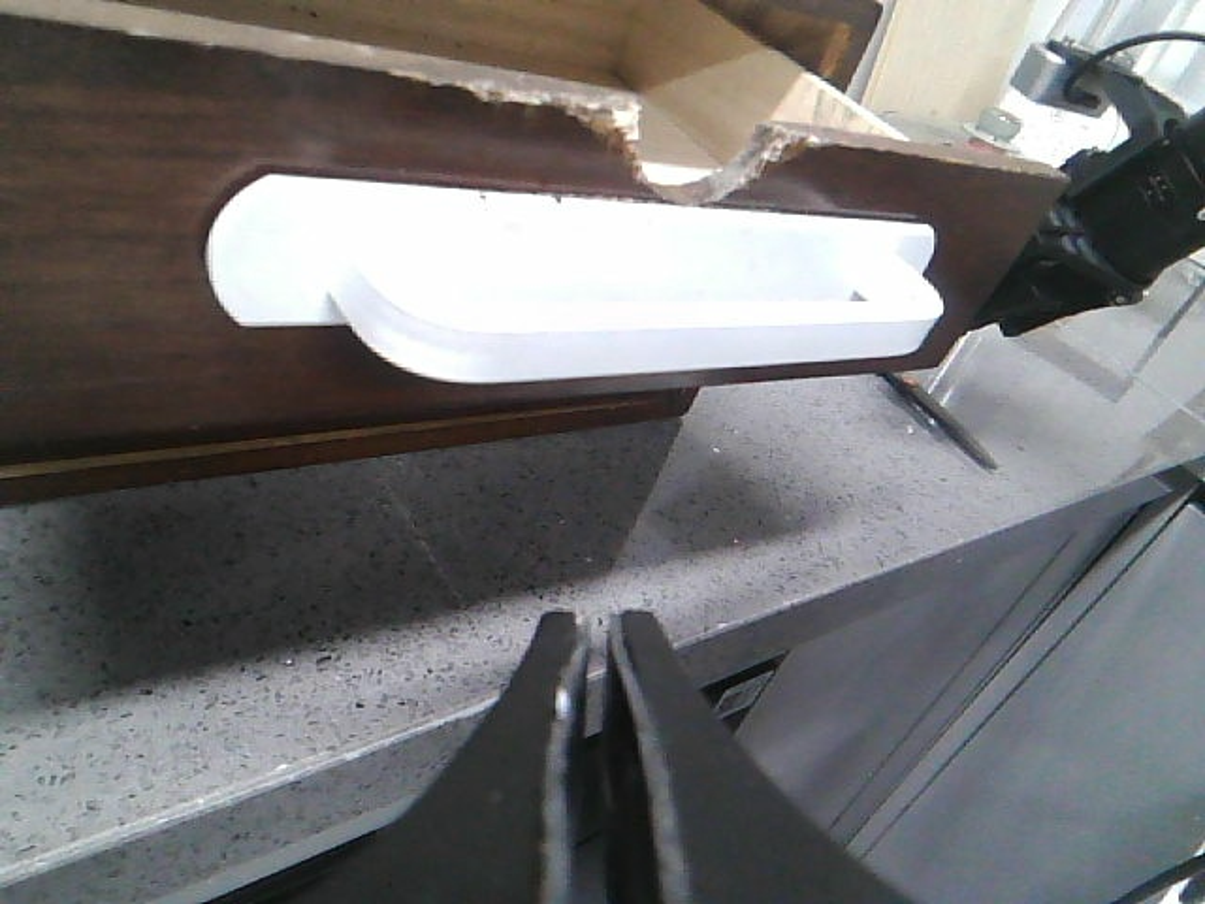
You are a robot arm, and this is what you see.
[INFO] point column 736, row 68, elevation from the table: 16.0 cm.
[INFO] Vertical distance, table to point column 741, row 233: 16.8 cm.
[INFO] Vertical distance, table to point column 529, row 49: 12.6 cm.
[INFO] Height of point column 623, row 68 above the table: 12.6 cm.
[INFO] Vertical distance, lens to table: 25.1 cm.
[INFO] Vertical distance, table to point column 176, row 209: 16.5 cm.
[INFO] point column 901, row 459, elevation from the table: 0.0 cm.
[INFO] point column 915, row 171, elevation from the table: 18.8 cm.
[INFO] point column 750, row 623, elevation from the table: 0.0 cm.
